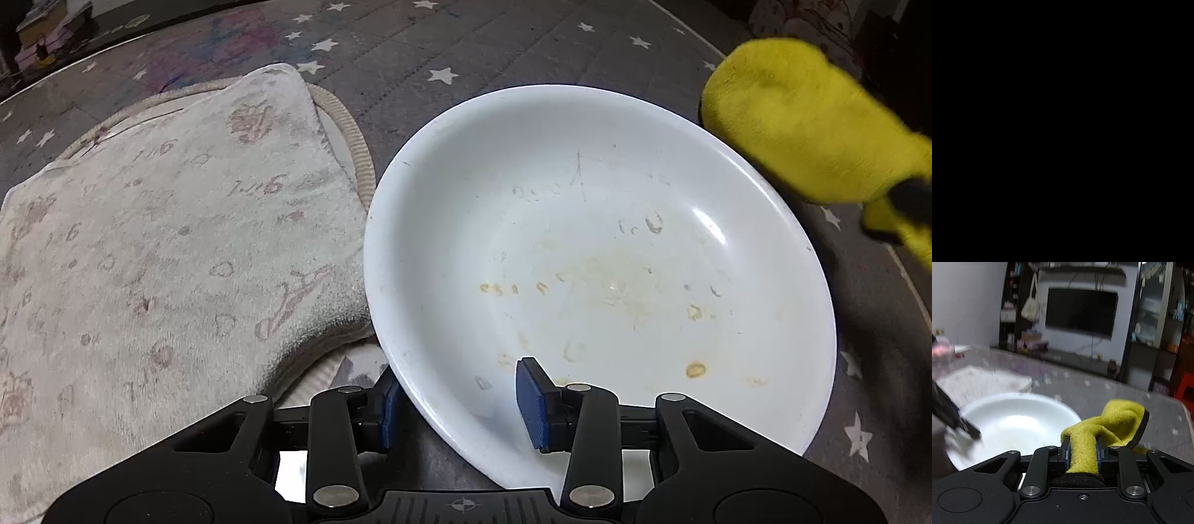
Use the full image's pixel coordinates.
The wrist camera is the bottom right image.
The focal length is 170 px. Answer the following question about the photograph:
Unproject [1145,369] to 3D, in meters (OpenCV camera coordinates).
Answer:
(1.030, -0.297, 2.030)

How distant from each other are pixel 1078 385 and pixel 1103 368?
1.558 meters

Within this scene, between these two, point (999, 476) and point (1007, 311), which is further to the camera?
point (1007, 311)

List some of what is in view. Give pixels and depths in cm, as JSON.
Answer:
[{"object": "yellow cloth", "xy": [1114, 426], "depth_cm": 14.8}]

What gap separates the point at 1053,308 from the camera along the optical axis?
2426mm

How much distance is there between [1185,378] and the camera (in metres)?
1.609

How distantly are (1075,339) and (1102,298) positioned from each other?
0.716 m

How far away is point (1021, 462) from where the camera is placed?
87mm

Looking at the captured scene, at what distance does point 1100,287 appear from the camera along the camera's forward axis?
6.671 feet

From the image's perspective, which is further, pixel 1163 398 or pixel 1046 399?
pixel 1163 398

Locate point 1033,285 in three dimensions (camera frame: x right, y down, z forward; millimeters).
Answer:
(-503, -1687, 2394)

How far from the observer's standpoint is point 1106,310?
2097 millimetres

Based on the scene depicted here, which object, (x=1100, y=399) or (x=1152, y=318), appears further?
(x=1152, y=318)

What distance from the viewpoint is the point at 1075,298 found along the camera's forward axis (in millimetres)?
2220

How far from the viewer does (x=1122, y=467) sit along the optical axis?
0.225 ft

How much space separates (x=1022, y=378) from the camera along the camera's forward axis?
539 mm

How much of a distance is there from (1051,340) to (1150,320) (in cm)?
151.2

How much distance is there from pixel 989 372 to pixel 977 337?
2136 mm
